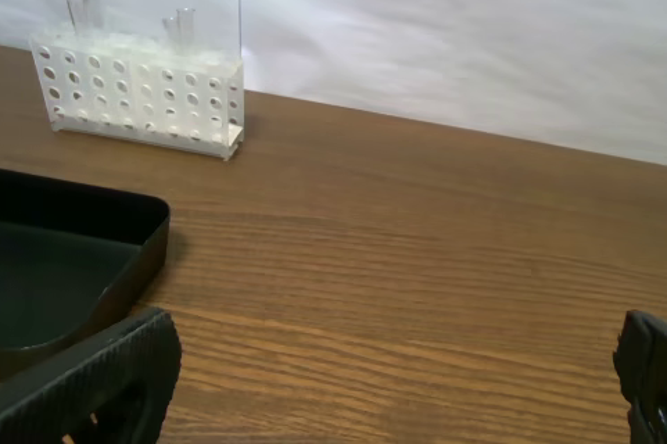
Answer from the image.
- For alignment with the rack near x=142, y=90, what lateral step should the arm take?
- Left by 247 millimeters.
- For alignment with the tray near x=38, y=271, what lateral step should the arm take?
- Left by 242 millimeters.
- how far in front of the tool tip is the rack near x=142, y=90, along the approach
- 347 millimeters.
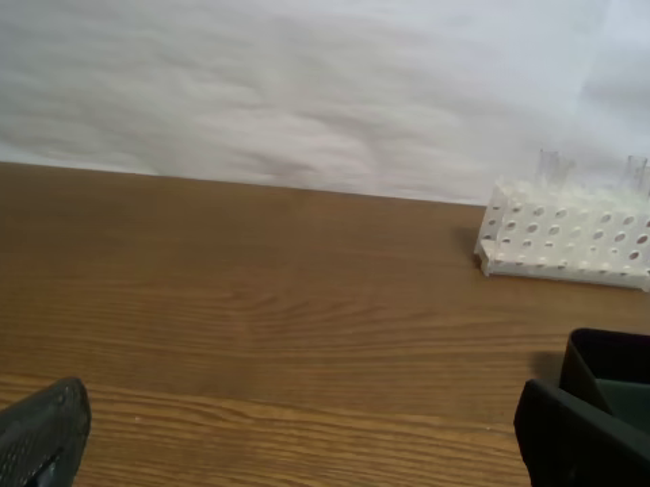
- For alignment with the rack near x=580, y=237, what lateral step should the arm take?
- Right by 263 millimeters.
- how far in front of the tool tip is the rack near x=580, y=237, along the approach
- 345 millimeters.
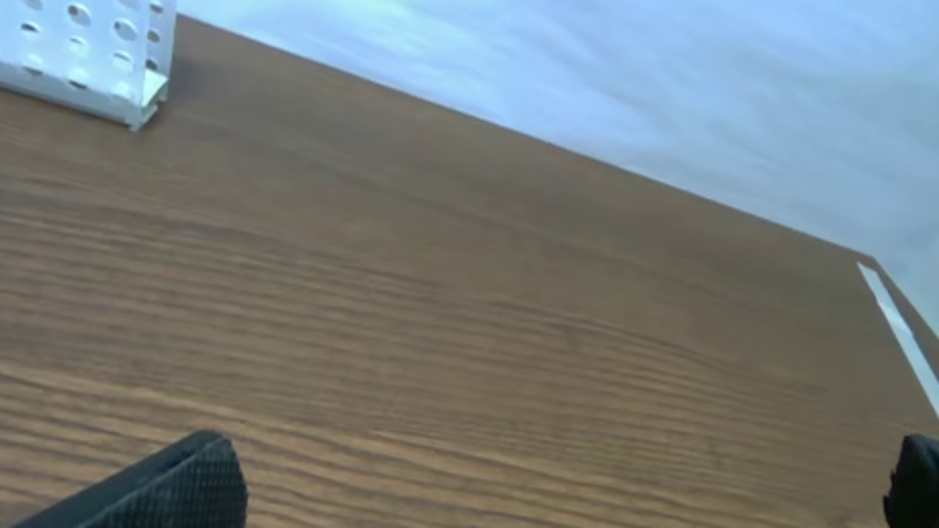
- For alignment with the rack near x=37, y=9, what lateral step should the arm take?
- Left by 290 millimeters.
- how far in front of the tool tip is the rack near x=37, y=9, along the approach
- 305 millimeters.
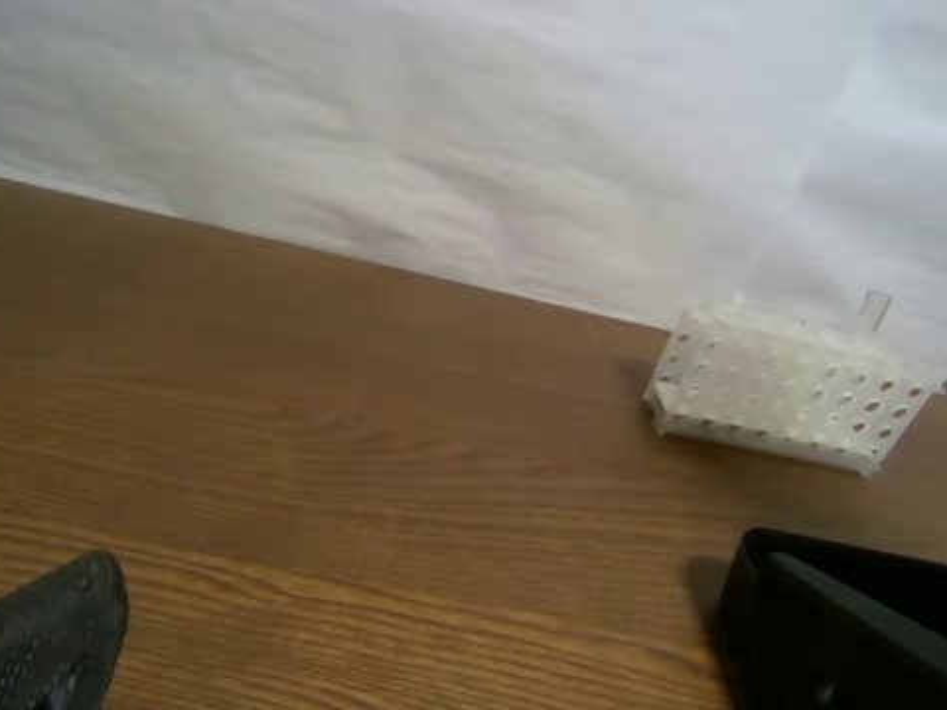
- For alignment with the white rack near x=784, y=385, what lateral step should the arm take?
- Right by 235 millimeters.
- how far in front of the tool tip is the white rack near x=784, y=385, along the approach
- 352 millimeters.
